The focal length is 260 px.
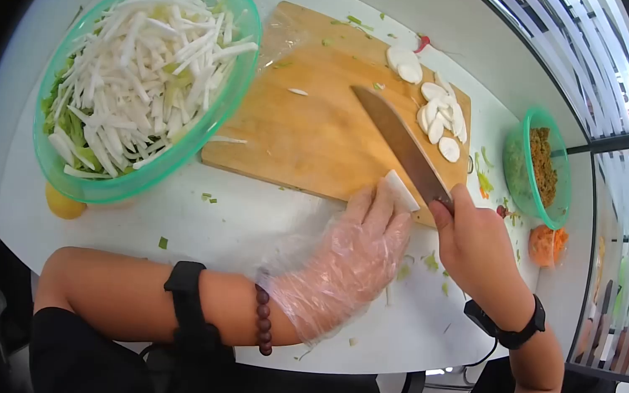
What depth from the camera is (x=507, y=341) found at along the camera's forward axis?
0.622 feet

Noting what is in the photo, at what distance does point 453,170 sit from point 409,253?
0.123 meters

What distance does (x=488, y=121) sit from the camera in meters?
0.366

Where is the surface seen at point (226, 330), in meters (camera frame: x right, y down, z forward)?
(-0.067, 0.092, 0.157)

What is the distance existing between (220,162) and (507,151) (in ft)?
1.408

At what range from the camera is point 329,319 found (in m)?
0.181

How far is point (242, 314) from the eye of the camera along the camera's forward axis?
0.534 ft

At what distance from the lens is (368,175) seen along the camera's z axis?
0.261 m

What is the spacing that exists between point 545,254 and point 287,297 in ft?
1.572

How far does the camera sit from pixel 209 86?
0.548 ft

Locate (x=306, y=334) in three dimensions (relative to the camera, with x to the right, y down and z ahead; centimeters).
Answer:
(-0.9, 10.0, 17.0)

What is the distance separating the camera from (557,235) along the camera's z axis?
318mm

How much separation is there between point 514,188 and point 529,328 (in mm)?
252

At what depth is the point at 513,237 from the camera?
356 millimetres

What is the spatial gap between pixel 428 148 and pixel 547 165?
0.335 meters

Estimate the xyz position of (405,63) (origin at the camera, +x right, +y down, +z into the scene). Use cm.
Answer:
(10.9, -17.4, 28.5)

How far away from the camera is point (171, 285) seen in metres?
0.149
